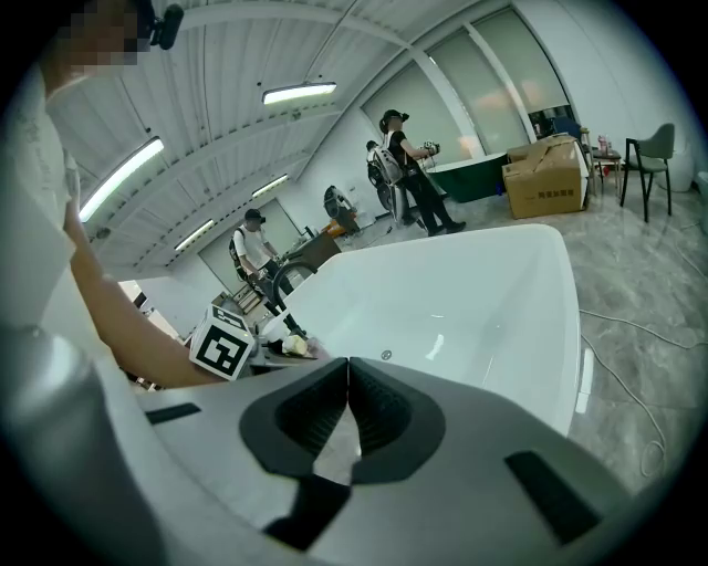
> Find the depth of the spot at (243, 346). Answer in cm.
about 18.3 cm
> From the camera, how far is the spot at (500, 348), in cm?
about 56.5 cm
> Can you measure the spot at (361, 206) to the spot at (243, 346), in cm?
about 490.0 cm
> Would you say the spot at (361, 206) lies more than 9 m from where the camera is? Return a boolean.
false
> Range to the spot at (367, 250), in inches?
about 44.9 in
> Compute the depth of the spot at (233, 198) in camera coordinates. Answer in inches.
about 144.0 in
